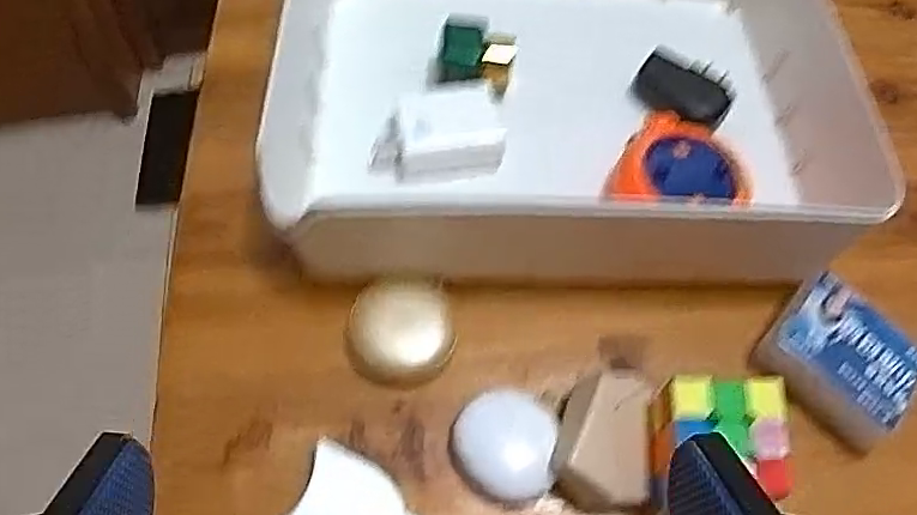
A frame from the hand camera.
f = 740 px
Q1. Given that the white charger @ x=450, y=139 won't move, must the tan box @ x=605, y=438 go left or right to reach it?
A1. Left.

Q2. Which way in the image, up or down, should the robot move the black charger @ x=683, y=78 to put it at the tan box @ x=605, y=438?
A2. Down.

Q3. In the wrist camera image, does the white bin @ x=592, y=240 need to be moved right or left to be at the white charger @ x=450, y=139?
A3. Left.

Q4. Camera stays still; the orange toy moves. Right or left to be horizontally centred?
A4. Left.

